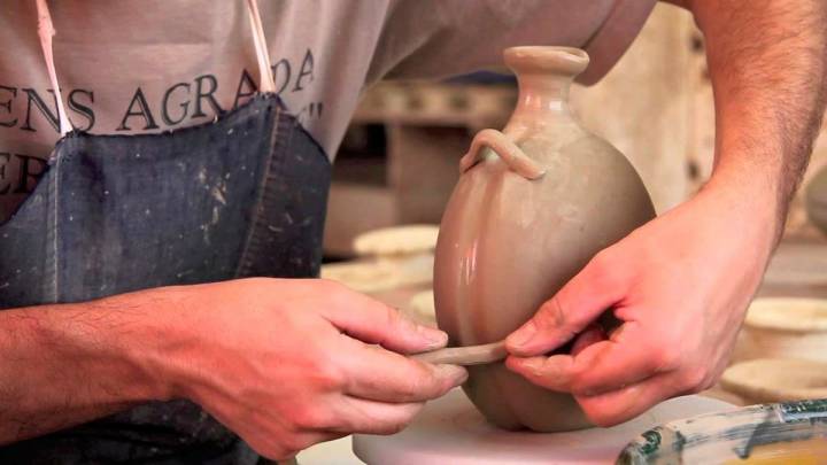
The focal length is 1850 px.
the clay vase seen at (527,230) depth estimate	109.0cm
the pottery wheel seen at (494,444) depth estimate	108.8cm
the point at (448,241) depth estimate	112.3cm
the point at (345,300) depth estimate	101.5cm
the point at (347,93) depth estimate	137.3cm
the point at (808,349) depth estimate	148.7cm
